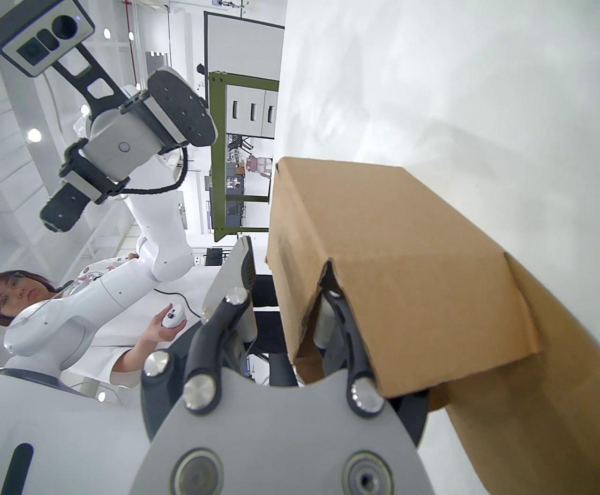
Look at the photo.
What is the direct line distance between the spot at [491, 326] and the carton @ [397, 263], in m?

0.036 m

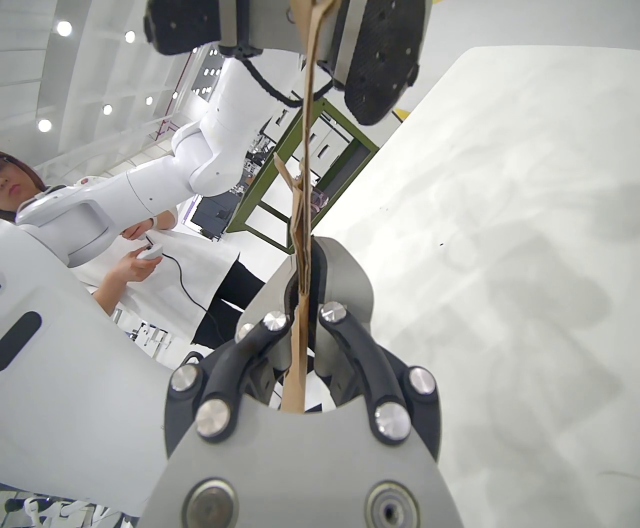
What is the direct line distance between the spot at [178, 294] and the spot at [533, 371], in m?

0.850 m

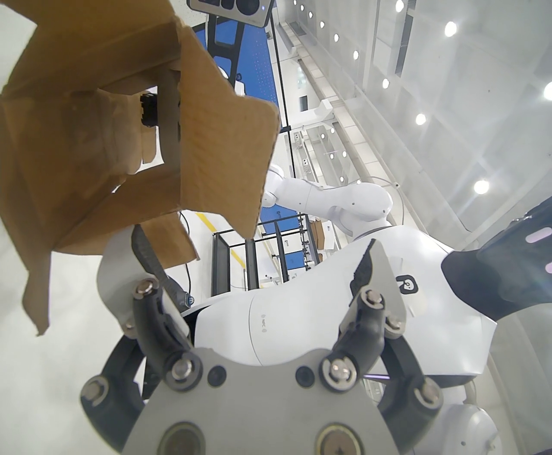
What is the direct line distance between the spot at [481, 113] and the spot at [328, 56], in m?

4.277 m

